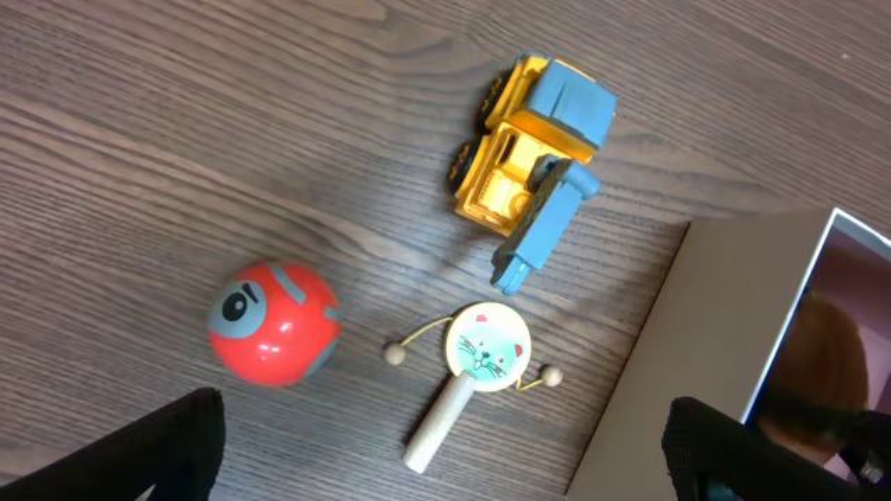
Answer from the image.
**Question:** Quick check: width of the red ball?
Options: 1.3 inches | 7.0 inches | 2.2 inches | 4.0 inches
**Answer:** 2.2 inches

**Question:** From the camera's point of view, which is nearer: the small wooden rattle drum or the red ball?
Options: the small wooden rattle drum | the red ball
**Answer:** the red ball

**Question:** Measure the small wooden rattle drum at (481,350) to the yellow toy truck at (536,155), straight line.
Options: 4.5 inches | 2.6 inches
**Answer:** 4.5 inches

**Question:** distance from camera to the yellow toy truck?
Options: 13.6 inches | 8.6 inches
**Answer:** 8.6 inches

